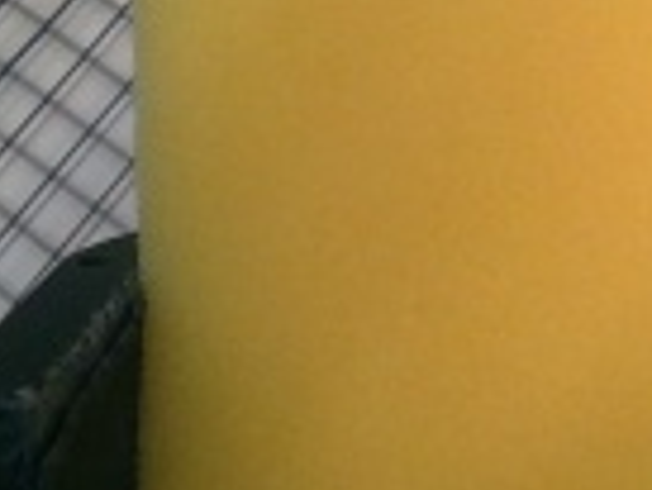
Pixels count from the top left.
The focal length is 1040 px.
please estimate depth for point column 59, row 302 8.3 cm
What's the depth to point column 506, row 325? 7.8 cm
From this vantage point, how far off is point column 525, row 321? 7.8 cm
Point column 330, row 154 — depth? 8.2 cm
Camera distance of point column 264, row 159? 8.3 cm
